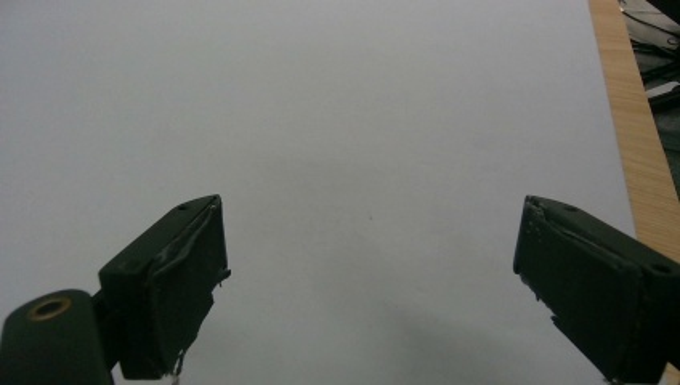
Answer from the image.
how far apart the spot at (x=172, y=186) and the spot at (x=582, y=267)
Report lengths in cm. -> Roughly 16.4 cm.
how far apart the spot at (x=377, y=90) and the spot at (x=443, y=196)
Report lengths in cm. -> Roughly 8.5 cm.
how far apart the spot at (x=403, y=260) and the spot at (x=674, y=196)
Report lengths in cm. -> Roughly 16.7 cm.
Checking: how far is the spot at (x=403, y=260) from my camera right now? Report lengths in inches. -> I'd estimate 5.8 in.
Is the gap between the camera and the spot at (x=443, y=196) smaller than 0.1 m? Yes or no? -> No
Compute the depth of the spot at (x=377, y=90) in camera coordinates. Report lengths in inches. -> The camera is 8.5 in from the spot at (x=377, y=90).
